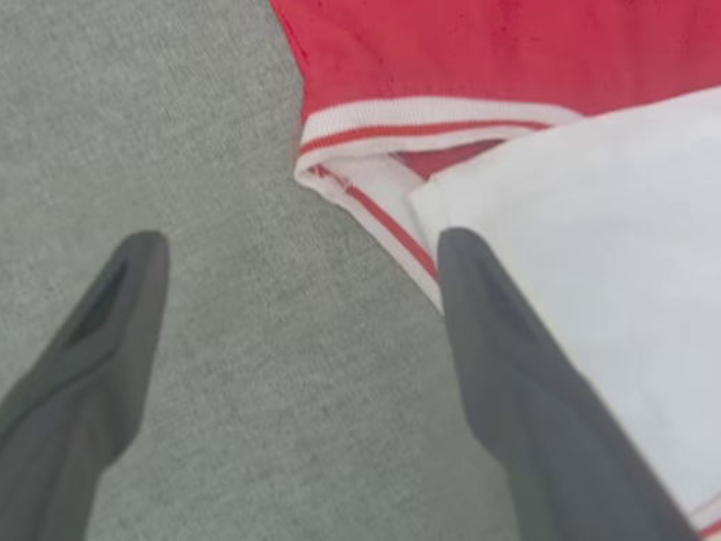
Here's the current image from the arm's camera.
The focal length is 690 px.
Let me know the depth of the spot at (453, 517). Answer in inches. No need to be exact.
approximately 8 inches
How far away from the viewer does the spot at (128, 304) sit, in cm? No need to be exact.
approximately 9 centimetres
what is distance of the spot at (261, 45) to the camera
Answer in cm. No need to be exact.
approximately 21 centimetres
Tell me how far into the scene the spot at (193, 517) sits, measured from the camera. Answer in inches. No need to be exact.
approximately 8 inches
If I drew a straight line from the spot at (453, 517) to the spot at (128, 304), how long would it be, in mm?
approximately 142 millimetres
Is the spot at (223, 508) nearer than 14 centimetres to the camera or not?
no
